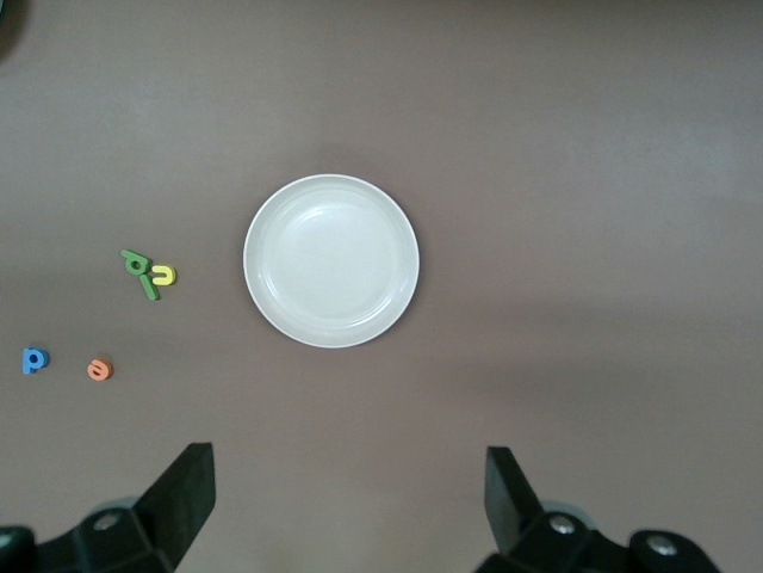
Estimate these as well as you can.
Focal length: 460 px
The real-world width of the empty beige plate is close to 200 millimetres.
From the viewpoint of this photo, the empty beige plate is 543 millimetres away.
